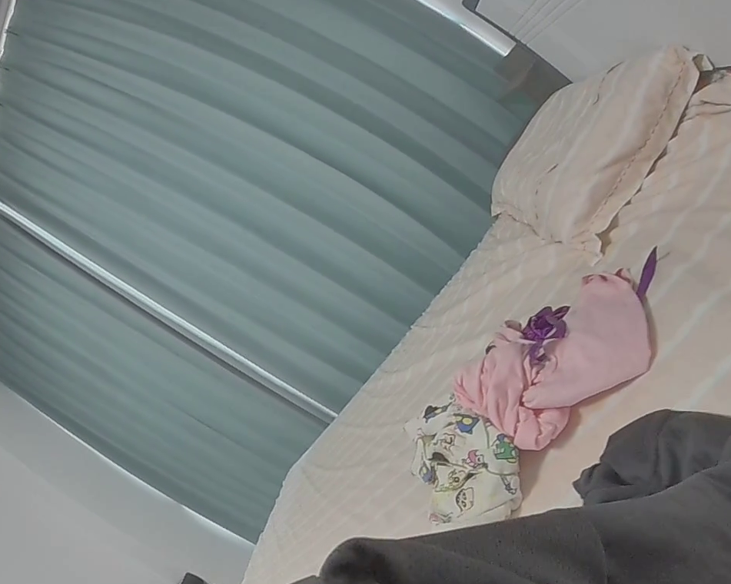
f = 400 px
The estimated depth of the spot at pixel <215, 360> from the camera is 2.04 metres.
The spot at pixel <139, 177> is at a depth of 1.72 metres.
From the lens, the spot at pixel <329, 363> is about 1.97 metres away.
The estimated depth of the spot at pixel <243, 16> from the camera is 1.44 metres.
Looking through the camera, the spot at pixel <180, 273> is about 1.88 metres away.
